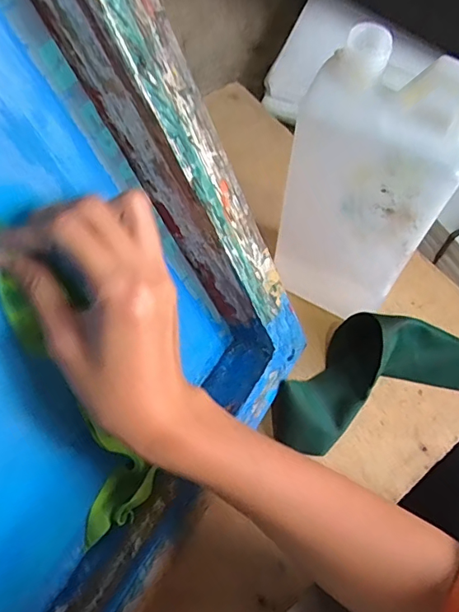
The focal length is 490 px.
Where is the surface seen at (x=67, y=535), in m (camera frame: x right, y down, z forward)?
(-0.098, 0.139, 0.294)

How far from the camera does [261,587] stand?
1.075 ft

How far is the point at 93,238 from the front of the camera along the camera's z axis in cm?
21.5

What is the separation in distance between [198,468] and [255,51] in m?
1.093

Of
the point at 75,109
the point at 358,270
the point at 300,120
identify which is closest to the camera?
the point at 75,109

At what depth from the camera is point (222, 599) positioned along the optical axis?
32.4 centimetres

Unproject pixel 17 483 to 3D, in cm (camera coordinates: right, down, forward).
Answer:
(-11.3, 9.5, 26.3)

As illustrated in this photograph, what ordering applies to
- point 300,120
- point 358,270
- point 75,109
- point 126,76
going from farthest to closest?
point 358,270 > point 300,120 > point 75,109 > point 126,76

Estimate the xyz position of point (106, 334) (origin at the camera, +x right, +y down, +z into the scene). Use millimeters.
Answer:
(-52, 12, 212)

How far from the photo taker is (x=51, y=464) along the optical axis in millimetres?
274

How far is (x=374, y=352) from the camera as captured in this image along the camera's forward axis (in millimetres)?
373

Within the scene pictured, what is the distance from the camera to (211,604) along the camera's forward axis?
323mm

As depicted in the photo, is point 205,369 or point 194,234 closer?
point 194,234

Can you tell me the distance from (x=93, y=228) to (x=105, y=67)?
0.071 m

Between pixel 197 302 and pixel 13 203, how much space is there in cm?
13.9

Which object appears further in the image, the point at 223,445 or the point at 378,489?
the point at 378,489

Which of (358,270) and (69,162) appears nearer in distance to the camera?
(69,162)

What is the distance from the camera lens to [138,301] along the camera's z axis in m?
0.209

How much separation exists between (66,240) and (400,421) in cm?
29.3

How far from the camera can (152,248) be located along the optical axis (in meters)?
0.237

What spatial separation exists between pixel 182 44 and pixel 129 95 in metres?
1.097

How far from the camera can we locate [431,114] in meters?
0.261

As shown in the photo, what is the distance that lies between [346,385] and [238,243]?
0.164 m
